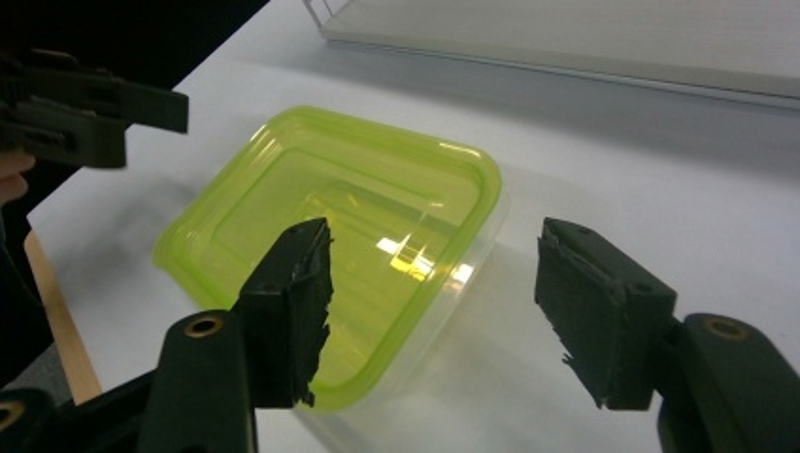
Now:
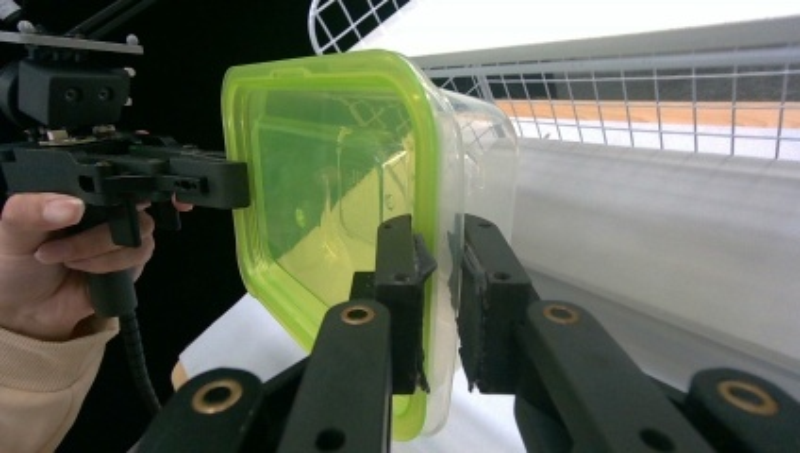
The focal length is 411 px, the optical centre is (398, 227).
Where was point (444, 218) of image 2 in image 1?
moved
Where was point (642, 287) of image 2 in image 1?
[573, 41]
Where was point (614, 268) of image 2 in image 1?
[541, 29]
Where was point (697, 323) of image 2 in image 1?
[634, 65]
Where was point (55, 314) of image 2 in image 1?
out of view
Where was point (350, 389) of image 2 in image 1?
on the gripper
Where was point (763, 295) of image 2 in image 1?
[715, 20]
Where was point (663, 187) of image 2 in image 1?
out of view
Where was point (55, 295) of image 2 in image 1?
out of view
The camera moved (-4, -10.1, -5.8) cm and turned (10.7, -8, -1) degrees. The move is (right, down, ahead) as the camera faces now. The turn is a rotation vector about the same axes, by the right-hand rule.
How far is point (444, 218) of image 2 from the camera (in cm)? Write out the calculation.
In image 1: it moved, so can't triangulate
Depth by eye ≈ 9.8 cm
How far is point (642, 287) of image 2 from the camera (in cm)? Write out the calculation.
In image 1: (573, 41)
Lens distortion: small
Without the rotation = (573, 41) rotated by (-10.7, 8, 1) degrees = (634, 121)
Shift in y = 121 - 287 = -166 px
Pixels from centre = 121 - 227 = -106 px
Depth = (focal length * move down - pixels from centre * move ahead) / shift = (411 * (-10.1) - (-106) * (-5.8)) / (-166) = (-4151.1 - 614.8) / (-166) = -4765.9 / (-166) = 28.7 cm
